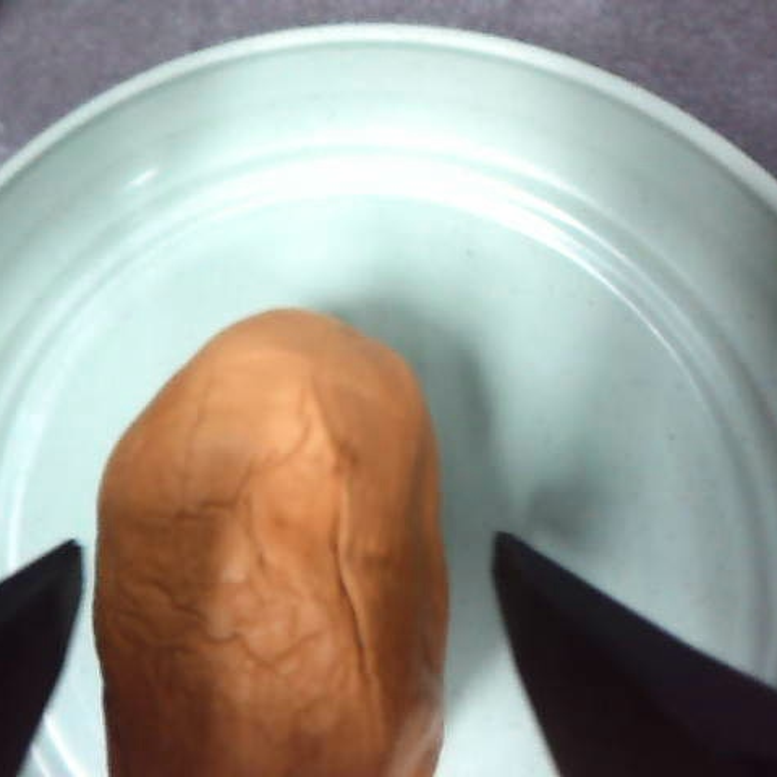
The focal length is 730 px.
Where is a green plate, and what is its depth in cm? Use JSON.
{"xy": [568, 251], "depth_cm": 14.1}
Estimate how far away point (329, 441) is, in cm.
9.9
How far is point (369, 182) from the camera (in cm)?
15.3
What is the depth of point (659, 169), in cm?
12.7
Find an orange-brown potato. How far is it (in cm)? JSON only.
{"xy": [272, 578], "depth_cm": 9.1}
